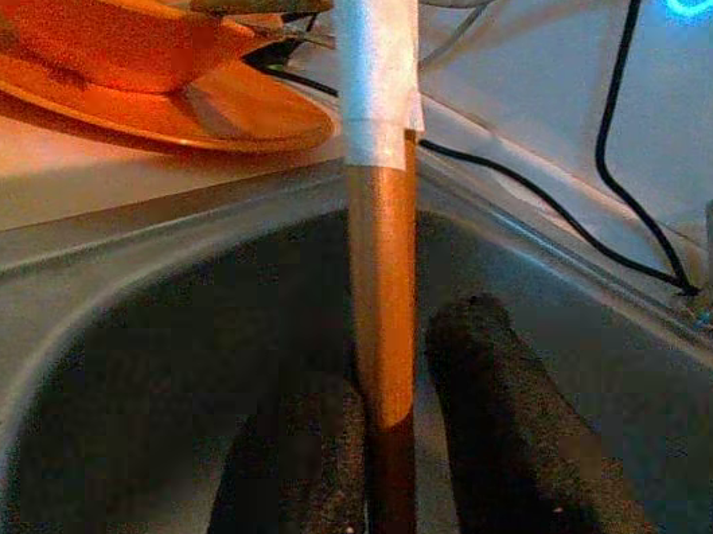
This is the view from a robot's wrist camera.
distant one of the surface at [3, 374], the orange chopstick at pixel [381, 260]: The surface at [3, 374]
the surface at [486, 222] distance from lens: 378 millimetres
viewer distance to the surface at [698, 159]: 390 millimetres
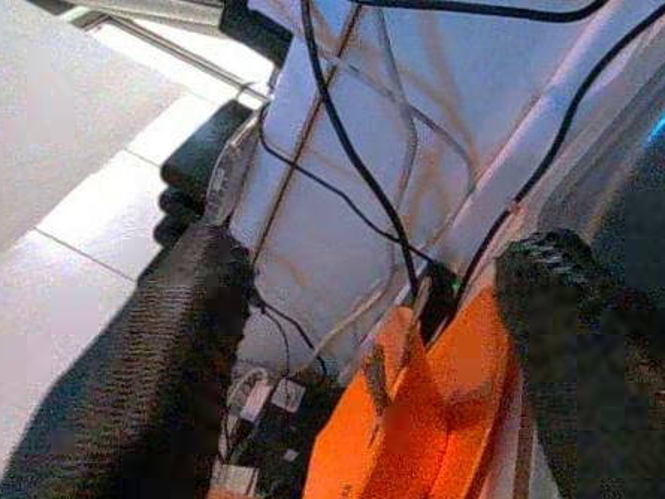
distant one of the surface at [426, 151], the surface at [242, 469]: The surface at [242, 469]
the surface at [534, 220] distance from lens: 452 millimetres
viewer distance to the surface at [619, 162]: 366 millimetres
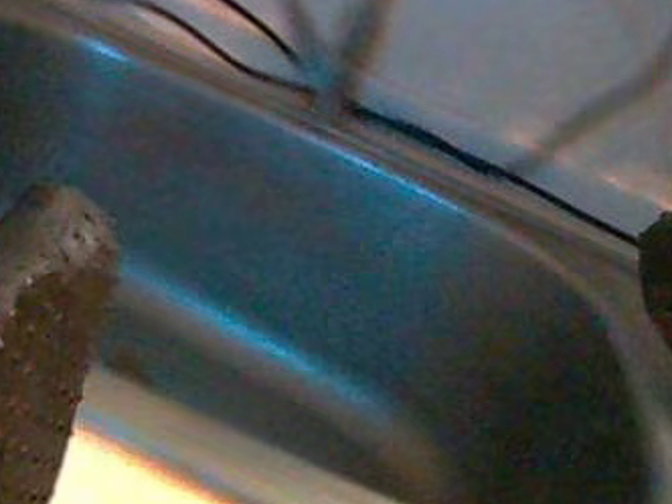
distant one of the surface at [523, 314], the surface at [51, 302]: The surface at [523, 314]
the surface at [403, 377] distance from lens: 574 millimetres
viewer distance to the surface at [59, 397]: 83 millimetres
